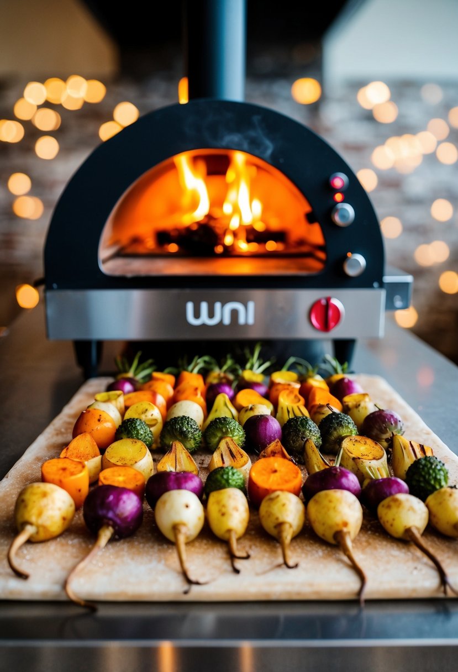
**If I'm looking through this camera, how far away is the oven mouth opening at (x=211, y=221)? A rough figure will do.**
Approximately 1324 millimetres

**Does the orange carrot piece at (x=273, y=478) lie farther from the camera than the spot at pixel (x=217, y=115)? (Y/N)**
N

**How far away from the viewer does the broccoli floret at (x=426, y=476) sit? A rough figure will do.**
Approximately 814 millimetres

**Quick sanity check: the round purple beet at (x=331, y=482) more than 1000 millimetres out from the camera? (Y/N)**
N

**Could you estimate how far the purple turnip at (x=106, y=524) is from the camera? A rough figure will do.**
Approximately 752 millimetres

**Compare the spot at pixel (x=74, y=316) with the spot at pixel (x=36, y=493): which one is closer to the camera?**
The spot at pixel (x=36, y=493)

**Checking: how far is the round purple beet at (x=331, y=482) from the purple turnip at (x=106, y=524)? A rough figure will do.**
Approximately 197 millimetres

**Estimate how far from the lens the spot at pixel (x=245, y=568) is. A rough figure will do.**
Approximately 733 millimetres

